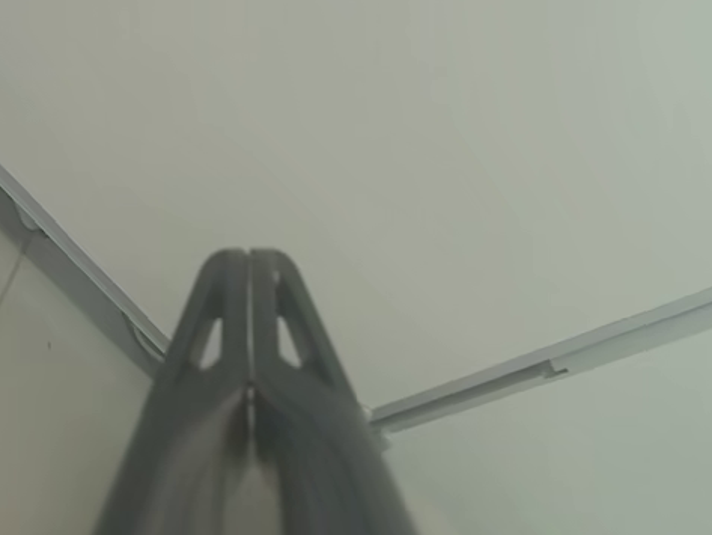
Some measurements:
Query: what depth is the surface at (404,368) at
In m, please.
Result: 0.971 m
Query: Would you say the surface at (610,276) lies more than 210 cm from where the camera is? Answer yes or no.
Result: no
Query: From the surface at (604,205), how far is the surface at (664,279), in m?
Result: 0.143 m
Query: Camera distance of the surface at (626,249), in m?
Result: 0.841 m
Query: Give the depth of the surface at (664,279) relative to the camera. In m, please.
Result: 0.879 m
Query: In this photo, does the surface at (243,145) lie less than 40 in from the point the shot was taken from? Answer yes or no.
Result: yes
